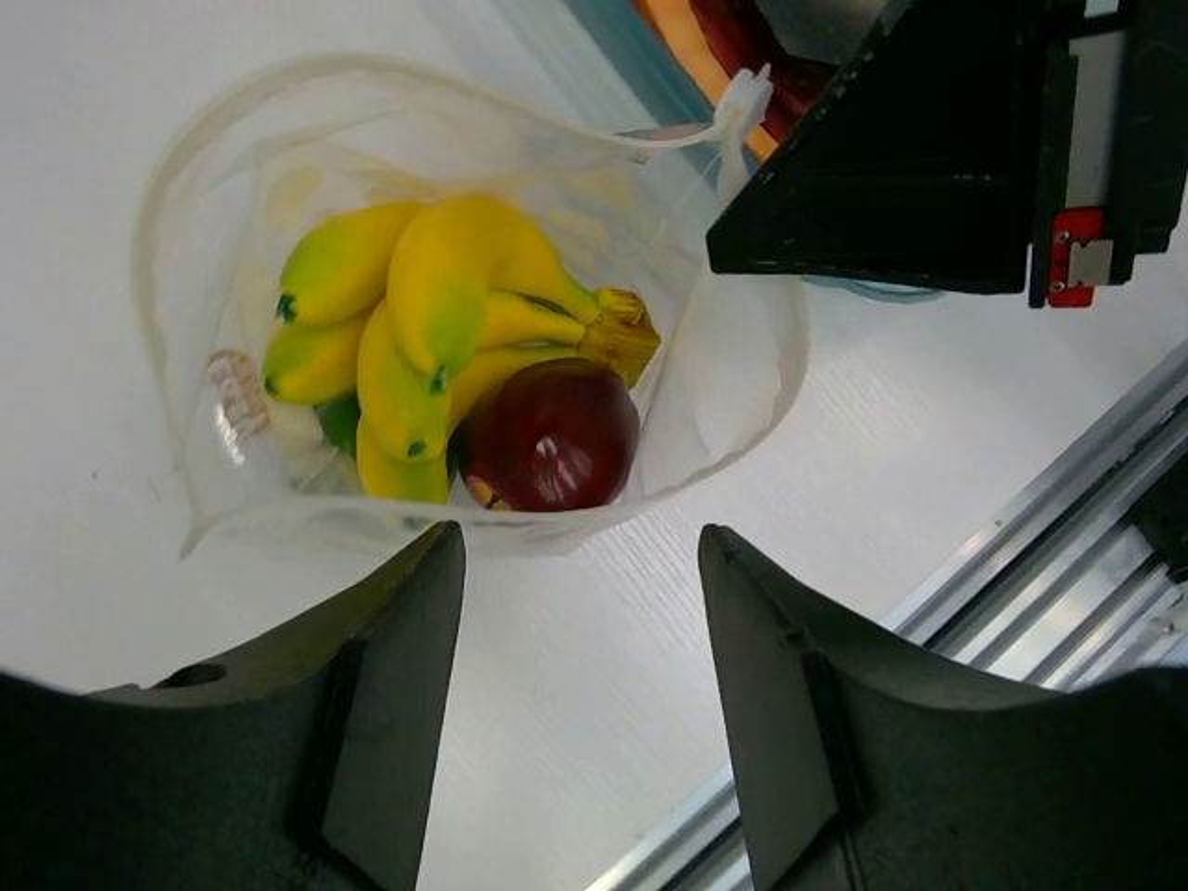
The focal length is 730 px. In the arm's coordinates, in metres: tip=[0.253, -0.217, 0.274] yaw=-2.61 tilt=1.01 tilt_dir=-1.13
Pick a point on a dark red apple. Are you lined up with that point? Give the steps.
Dark red apple: pixel (552, 433)
Where the gripper would land if lowered straight down: (531, 549)
Offset right in the picture ≈ 0.004 m
Offset up in the picture ≈ 0.049 m
Picture right, in the arm's axes = (cos(yaw), sin(yaw)) = (cos(-2.61), sin(-2.61)) = (-0.862, -0.507)
Picture up, in the arm's axes = (-sin(yaw), cos(yaw)) = (0.507, -0.862)
Move = offset right × picture right + offset up × picture up = 0.004 × (-0.862, -0.507) + 0.049 × (0.507, -0.862) = (0.021, -0.044) m
New position = tip + move = (0.253, -0.217) + (0.021, -0.044) = (0.274, -0.261) m
Length of the move = √(0.021² + (-0.044)²) = 0.049 m
Lined up (within 0.02 m)? 0.049 ≥ 0.02, so no
